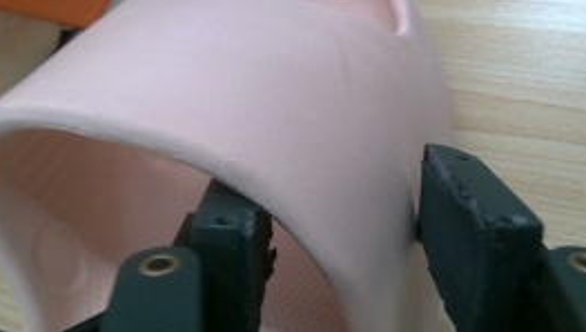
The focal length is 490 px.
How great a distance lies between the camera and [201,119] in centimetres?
7.6

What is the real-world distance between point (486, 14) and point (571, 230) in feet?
0.292

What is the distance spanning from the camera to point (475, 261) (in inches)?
2.87

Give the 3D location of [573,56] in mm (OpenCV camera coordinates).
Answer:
(96, -37, 161)

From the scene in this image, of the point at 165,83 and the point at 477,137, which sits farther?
the point at 477,137

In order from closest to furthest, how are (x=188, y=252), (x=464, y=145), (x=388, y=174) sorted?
(x=188, y=252), (x=388, y=174), (x=464, y=145)

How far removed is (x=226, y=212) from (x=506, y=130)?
4.48 inches

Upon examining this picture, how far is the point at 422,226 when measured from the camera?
0.095m

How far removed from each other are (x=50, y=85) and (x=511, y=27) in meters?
0.157

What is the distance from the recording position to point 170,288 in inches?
2.53

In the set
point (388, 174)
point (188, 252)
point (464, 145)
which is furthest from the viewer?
point (464, 145)

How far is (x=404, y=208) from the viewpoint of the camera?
9.5cm

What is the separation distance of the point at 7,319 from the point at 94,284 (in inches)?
2.44

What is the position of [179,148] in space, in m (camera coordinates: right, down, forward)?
(-0.017, -0.003, 0.073)

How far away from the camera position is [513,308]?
72 mm

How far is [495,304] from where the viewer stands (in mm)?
72

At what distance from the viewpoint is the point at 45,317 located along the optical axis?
106 millimetres

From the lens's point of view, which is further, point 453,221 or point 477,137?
point 477,137

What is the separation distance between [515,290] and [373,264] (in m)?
0.022

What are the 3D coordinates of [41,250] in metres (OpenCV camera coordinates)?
(-0.054, 0.018, 0.105)

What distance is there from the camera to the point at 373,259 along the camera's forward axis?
8.2cm

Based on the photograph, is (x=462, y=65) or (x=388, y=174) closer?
(x=388, y=174)
